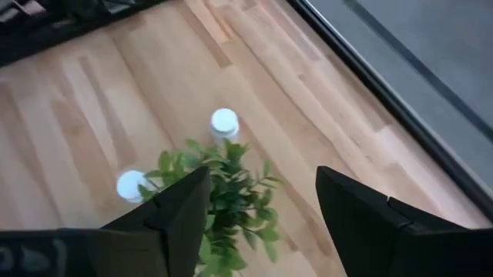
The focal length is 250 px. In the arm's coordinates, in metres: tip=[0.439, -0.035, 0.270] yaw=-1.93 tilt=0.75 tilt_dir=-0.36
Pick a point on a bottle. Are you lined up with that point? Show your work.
Bottle: pixel (225, 125)
Spot straight below the gripper: (255, 218)
Error right in the picture ≈ -0.039 m
Error up in the picture ≈ 0.123 m
Picture right, in the arm's axes = (cos(yaw), sin(yaw)) = (cos(-1.93), sin(-1.93)) = (-0.352, -0.936)
Picture up, in the arm's axes = (-sin(yaw), cos(yaw)) = (0.936, -0.352)
Move = error right × picture right + error up × picture up = -0.039 × (-0.352, -0.936) + 0.123 × (0.936, -0.352) = (0.129, -0.007) m
Goal = tip + move = (0.439, -0.035) + (0.129, -0.007) = (0.568, -0.042) m
Distance to move = √(0.129² + (-0.007)²) = 0.129 m
Lined up (within 0.02 m)? 0.129 ≥ 0.02, so no
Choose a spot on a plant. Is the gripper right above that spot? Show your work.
Plant: pixel (240, 212)
Spot straight below the gripper: (255, 218)
Error right in the picture ≈ -0.017 m
Error up in the picture ≈ 0.005 m
Picture right, in the arm's axes = (cos(yaw), sin(yaw)) = (cos(-1.93), sin(-1.93)) = (-0.352, -0.936)
Picture up, in the arm's axes = (-sin(yaw), cos(yaw)) = (0.936, -0.352)
Move = error right × picture right + error up × picture up = -0.017 × (-0.352, -0.936) + 0.005 × (0.936, -0.352) = (0.011, 0.014) m
Goal = tip + move = (0.439, -0.035) + (0.011, 0.014) = (0.450, -0.021) m
Distance to move = √(0.011² + 0.014²) = 0.018 m
Lined up (within 0.02 m)? 0.018 < 0.02, so yes
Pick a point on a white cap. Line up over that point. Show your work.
White cap: pixel (131, 179)
Spot straight below the gripper: (255, 218)
Error right in the picture ≈ -0.153 m
Error up in the picture ≈ 0.047 m
Picture right, in the arm's axes = (cos(yaw), sin(yaw)) = (cos(-1.93), sin(-1.93)) = (-0.352, -0.936)
Picture up, in the arm's axes = (-sin(yaw), cos(yaw)) = (0.936, -0.352)
Move = error right × picture right + error up × picture up = -0.153 × (-0.352, -0.936) + 0.047 × (0.936, -0.352) = (0.098, 0.127) m
Goal = tip + move = (0.439, -0.035) + (0.098, 0.127) = (0.537, 0.092) m
Distance to move = √(0.098² + 0.127²) = 0.160 m
Lined up before moving (within 0.02 m)? 0.160 ≥ 0.02, so no
